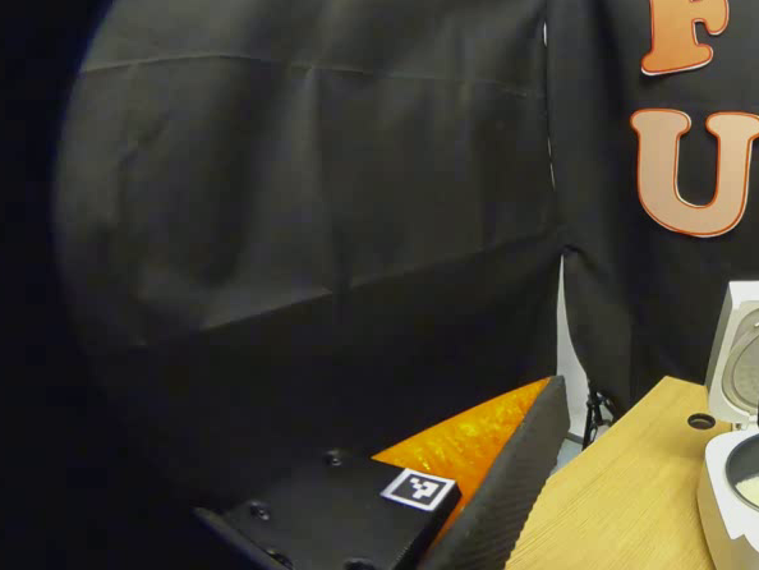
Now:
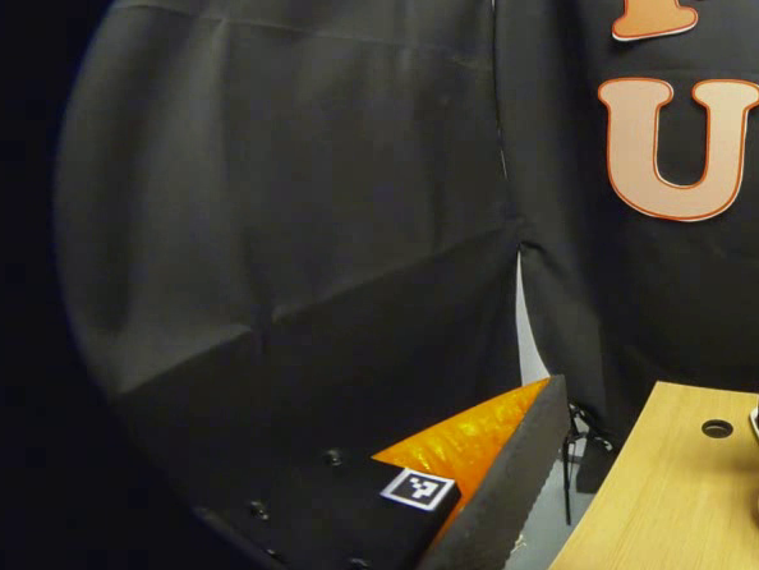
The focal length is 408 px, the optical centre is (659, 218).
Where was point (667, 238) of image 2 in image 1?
[685, 250]
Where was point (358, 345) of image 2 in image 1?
[411, 316]
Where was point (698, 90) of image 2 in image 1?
[711, 121]
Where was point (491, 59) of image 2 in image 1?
[542, 88]
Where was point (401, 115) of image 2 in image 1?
[460, 140]
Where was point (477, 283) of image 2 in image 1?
[519, 276]
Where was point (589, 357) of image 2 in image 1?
[619, 349]
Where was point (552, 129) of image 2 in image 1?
[594, 150]
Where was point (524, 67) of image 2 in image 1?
[571, 95]
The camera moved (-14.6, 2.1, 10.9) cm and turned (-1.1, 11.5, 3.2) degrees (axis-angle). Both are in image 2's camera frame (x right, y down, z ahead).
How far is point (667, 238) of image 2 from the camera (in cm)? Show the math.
Match in image 1: (685, 250)
Lens distortion: small
Without the rotation = (685, 250) rotated by (1.1, -11.5, -3.2) degrees = (604, 243)
Parallax in x = 604 - 667 = -63 px
Pixels from centre = 604 - 659 = -55 px
Depth = (focal length · move right - pixels from centre · move ahead) / parallax = (408 · (-14.6) - (-55) · 10.9) / (-63) = (-5956.8 - (-599.5)) / (-63) = -5357.3 / (-63) = 85.0 cm
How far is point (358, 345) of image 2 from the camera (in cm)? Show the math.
Match in image 1: (411, 316)
Lens distortion: too large to triangulate
Depth ≈ 43.3 cm
